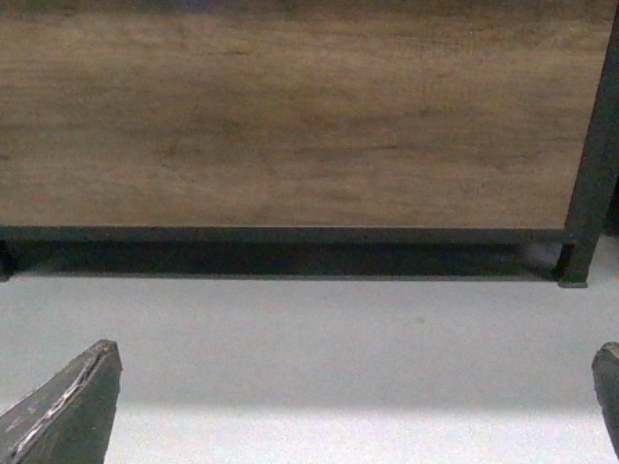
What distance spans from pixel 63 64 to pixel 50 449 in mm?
818

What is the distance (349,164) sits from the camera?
85.2cm

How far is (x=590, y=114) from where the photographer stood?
802mm

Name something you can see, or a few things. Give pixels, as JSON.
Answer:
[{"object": "floor", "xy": [321, 358]}]

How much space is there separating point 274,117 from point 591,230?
55.5 centimetres

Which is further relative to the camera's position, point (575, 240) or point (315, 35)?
point (575, 240)

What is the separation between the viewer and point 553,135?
0.820 m

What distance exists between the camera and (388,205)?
0.892 meters

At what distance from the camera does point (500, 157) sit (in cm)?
84.1

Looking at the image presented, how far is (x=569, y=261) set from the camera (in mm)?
956

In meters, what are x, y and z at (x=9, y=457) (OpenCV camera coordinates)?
(-0.038, 0.029, 0.069)

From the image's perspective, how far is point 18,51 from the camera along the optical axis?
775mm

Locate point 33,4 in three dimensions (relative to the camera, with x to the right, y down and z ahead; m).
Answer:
(-0.372, -0.307, 0.741)

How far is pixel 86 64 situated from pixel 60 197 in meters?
0.239

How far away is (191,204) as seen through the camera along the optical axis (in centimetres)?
90.0

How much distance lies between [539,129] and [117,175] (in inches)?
25.65
